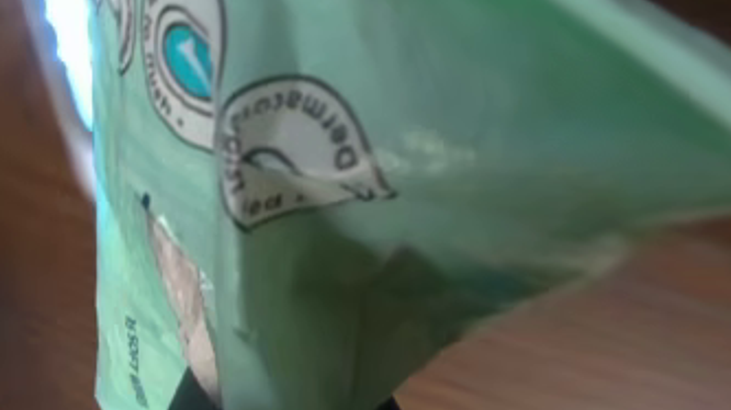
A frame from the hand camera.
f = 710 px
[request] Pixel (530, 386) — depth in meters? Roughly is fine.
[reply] Around 0.18 m
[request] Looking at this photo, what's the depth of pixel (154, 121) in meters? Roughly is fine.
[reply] Around 0.08 m
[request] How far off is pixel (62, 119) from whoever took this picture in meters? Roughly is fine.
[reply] Around 0.29 m
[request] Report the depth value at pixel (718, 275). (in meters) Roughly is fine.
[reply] Around 0.15 m
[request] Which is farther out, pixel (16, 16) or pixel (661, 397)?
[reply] Pixel (16, 16)
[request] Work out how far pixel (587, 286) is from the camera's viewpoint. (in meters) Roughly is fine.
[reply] Around 0.17 m
